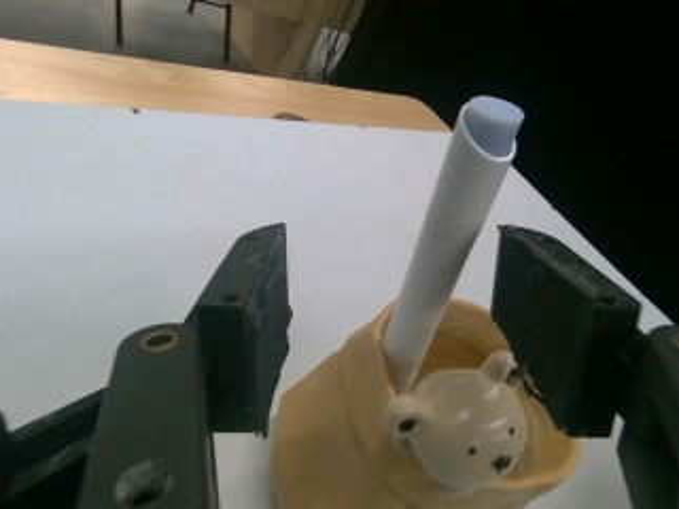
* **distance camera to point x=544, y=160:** 110.8 cm
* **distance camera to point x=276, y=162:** 32.1 cm
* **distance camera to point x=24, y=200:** 21.0 cm
